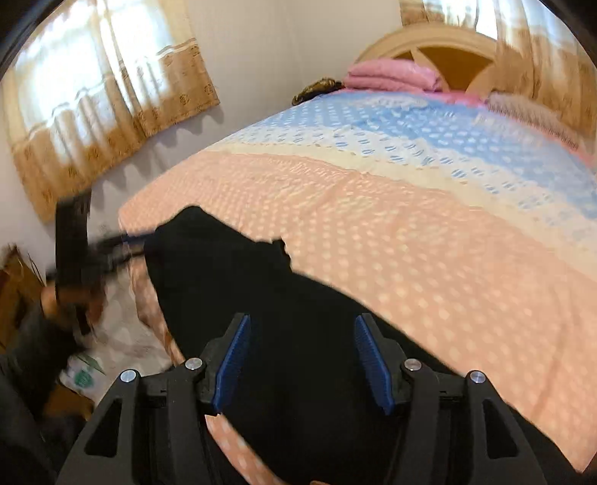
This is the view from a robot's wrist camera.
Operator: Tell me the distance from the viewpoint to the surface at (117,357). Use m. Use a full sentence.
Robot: The z-distance from the camera to the surface at (117,357) is 0.921 m.
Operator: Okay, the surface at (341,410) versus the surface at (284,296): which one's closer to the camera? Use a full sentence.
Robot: In the depth comparison of the surface at (341,410) and the surface at (284,296), the closer one is the surface at (341,410).
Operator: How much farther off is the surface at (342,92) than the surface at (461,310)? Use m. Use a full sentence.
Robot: Relative to the surface at (461,310), the surface at (342,92) is further back by 1.012 m.
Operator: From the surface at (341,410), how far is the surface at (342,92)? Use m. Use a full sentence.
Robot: Taking depth into account, the surface at (341,410) and the surface at (342,92) are 1.491 m apart.
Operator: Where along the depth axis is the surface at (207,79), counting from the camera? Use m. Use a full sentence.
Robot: The surface at (207,79) appears at a camera distance of 1.258 m.
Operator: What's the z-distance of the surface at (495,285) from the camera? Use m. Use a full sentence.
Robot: The range from the camera to the surface at (495,285) is 0.186 m.
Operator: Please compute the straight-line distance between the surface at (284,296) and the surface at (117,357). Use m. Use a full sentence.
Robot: The estimated distance from the surface at (117,357) to the surface at (284,296) is 1.364 m.
